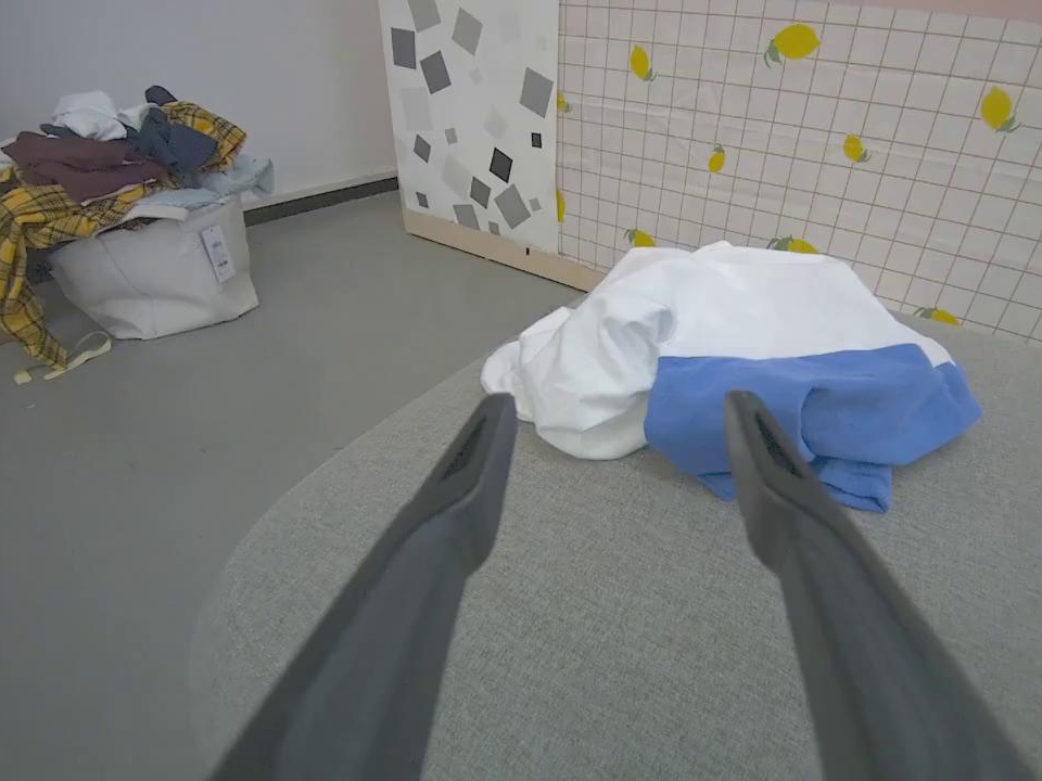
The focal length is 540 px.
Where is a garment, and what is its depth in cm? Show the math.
Pixel: (92, 166)
Edges: (81, 202), (87, 138)
Size in the image = √((87 − 81)² + (202 − 138)²) = 64 px
True size ≈ 11.3 cm
Depth = focal length × true size / size in the image = 540 × 11.3 / 64 = 95.3 cm
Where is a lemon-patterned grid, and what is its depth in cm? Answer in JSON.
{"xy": [1038, 169], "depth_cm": 76.9}
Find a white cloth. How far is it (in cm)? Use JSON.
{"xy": [734, 302], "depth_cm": 31.1}
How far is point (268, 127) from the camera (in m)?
1.60
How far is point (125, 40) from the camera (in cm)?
126.3
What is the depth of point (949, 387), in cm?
30.6
